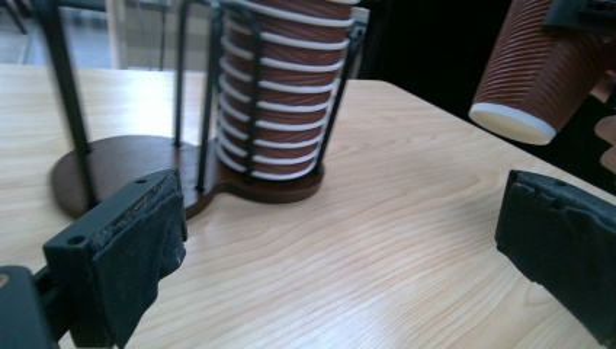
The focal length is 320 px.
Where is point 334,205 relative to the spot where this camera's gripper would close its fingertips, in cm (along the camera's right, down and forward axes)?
(1.3, 2.0, 15.1)

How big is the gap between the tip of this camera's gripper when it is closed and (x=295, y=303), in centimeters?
9.2

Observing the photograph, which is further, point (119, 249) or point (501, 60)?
point (501, 60)

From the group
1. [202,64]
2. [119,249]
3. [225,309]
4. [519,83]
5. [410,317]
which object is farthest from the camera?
[202,64]

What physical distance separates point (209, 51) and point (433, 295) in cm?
20.3

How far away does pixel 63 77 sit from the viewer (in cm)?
14.6

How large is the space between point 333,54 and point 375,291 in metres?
0.155

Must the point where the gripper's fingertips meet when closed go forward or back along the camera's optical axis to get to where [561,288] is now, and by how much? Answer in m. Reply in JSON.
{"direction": "back", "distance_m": 0.041}

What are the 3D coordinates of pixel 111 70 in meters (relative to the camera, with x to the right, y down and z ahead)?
(-0.254, -0.134, 0.405)

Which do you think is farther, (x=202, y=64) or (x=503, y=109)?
(x=202, y=64)

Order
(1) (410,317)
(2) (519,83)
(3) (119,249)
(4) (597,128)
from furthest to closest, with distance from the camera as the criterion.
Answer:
1. (4) (597,128)
2. (2) (519,83)
3. (1) (410,317)
4. (3) (119,249)

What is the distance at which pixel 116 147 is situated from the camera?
0.242m

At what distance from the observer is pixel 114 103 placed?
0.330 metres

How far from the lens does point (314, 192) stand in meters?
0.269

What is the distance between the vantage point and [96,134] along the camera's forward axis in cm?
27.3

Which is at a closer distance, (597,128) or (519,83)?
(519,83)

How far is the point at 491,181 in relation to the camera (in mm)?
381

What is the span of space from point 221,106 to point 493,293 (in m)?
0.235

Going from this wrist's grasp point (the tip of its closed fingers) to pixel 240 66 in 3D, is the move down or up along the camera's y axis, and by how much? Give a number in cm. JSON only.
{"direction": "up", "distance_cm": 7.7}

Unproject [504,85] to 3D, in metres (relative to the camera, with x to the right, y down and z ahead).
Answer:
(0.143, -0.064, 0.226)

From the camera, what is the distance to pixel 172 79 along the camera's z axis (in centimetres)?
42.9

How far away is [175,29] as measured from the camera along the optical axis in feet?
4.399

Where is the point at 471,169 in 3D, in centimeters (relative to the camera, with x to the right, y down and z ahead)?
(20.9, -0.5, 39.6)

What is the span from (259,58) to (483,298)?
0.212 m

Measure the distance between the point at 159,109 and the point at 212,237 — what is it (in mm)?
203

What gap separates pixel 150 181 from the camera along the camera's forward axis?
7.8 centimetres

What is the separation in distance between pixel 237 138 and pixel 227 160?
0.87 inches
